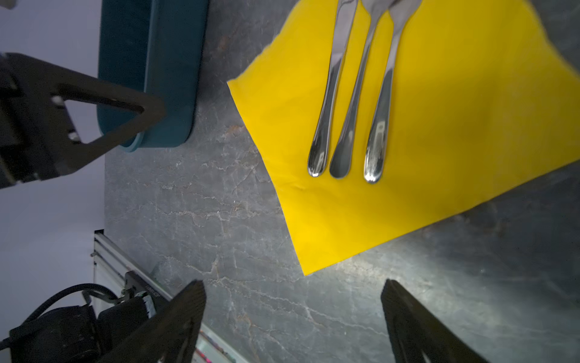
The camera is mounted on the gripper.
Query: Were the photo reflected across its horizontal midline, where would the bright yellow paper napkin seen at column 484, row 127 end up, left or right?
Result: right
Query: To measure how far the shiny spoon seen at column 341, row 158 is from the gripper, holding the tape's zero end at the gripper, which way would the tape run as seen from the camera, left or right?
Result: right
